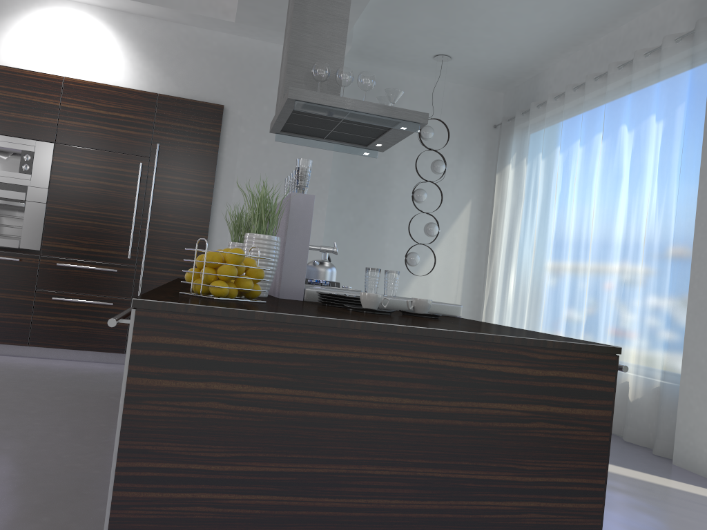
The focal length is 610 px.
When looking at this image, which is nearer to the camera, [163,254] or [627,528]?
[627,528]

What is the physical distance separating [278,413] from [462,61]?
594cm

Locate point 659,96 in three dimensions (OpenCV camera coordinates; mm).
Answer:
(2344, -1292, 4687)

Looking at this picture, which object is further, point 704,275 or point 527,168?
point 527,168

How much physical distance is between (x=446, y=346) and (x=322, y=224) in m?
4.57

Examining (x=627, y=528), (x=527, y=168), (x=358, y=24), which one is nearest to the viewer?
(x=627, y=528)

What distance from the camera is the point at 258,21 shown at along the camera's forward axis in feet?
17.9

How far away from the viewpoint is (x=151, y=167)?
5.60 meters

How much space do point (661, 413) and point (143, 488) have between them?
395cm

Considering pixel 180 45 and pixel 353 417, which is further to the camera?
pixel 180 45

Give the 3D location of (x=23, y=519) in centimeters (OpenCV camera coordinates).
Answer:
(-115, 89, 213)

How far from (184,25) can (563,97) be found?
3.75 m

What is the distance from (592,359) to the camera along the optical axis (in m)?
1.66

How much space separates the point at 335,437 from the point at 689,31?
4.56 metres

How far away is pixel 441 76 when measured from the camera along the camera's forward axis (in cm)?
716

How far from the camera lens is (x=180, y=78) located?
5728mm

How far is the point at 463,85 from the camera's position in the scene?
737cm

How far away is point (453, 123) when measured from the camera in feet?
24.1

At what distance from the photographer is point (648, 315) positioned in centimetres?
455

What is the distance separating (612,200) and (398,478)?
4.33m

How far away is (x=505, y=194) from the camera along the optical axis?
7030 mm

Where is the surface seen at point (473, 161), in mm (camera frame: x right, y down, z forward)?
(1447, -1247, 7398)

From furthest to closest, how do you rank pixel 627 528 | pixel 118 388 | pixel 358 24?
1. pixel 358 24
2. pixel 118 388
3. pixel 627 528
